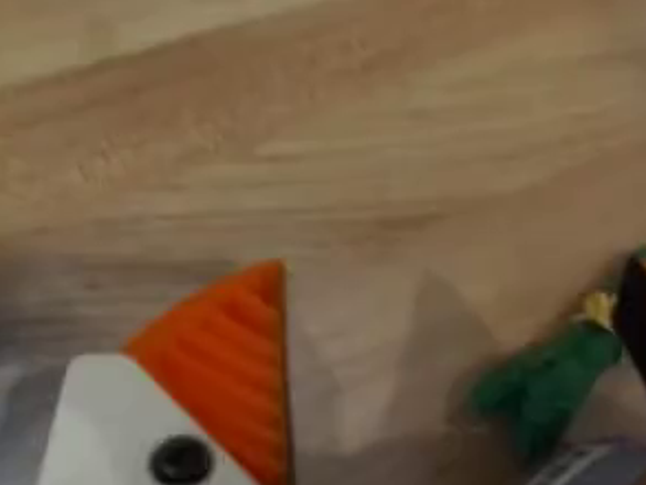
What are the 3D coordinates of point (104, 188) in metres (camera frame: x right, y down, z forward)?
(-0.069, -0.017, 0.251)

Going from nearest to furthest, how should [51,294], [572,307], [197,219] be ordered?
[51,294] < [197,219] < [572,307]

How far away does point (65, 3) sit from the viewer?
25.9cm

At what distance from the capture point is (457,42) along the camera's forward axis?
31.3cm

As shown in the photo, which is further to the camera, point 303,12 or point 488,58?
point 488,58

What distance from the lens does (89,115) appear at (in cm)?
25.4

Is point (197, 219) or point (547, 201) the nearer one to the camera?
point (197, 219)

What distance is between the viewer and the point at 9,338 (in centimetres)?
23.0

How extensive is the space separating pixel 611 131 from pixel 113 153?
19.6cm

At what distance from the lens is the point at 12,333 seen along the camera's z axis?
0.23 meters

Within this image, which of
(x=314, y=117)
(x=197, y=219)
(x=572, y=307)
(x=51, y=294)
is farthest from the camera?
(x=572, y=307)

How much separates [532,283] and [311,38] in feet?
0.39

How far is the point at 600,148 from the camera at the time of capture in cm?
32.7

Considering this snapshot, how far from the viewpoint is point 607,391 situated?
0.996 feet

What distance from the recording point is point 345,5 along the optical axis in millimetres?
298

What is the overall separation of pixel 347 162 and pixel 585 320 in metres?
0.10

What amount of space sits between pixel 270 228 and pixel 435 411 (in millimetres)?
84

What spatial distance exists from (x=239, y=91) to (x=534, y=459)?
0.527ft

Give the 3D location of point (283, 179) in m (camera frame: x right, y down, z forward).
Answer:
(-0.014, -0.021, 0.274)

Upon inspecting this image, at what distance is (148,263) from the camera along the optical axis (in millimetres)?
250

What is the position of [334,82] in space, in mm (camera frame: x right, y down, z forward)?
(3, -56, 290)

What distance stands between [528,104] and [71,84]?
0.17 meters

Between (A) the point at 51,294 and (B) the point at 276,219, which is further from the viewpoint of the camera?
(B) the point at 276,219
